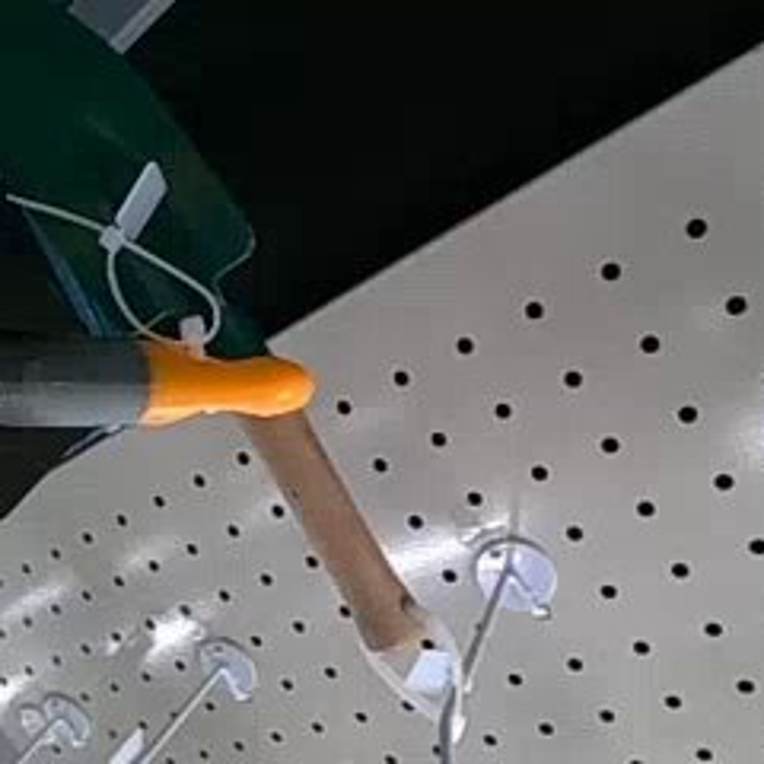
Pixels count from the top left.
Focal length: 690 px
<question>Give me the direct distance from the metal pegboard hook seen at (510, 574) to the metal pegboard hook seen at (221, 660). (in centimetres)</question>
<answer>17.0</answer>
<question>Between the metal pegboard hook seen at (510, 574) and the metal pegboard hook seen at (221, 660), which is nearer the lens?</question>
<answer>metal pegboard hook seen at (510, 574)</answer>
